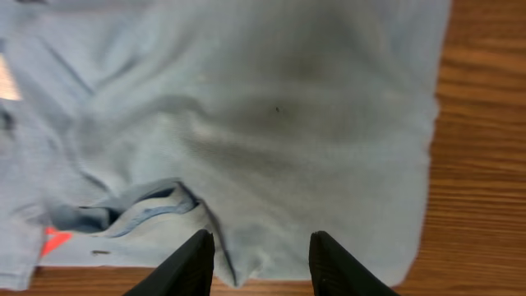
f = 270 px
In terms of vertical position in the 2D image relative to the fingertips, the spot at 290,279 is further down.
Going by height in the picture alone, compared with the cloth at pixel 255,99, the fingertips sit lower.
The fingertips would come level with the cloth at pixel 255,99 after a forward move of 3 inches.
